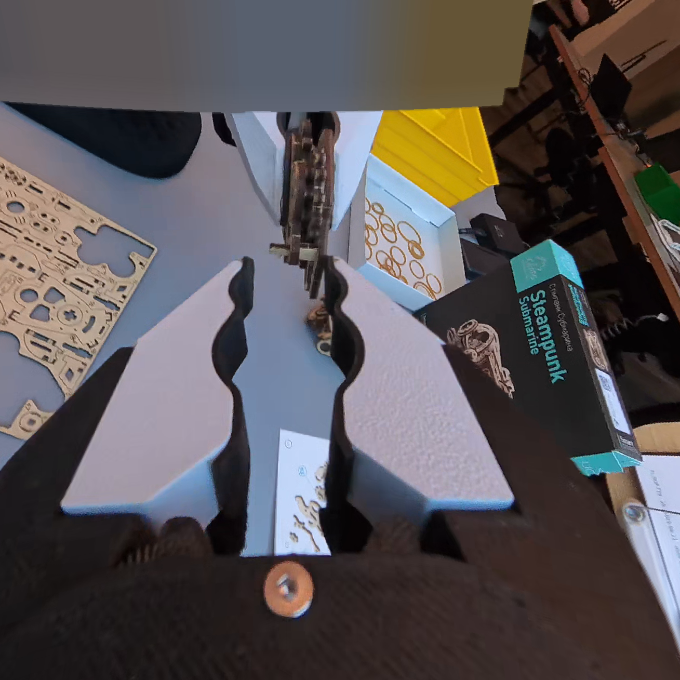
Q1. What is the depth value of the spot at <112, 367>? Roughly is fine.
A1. about 8 cm

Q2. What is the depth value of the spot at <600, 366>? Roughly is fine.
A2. about 35 cm

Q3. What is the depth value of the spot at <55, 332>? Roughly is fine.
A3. about 26 cm

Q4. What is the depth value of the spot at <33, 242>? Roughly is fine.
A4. about 26 cm

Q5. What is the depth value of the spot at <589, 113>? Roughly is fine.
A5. about 211 cm

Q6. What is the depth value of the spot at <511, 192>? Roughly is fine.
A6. about 285 cm

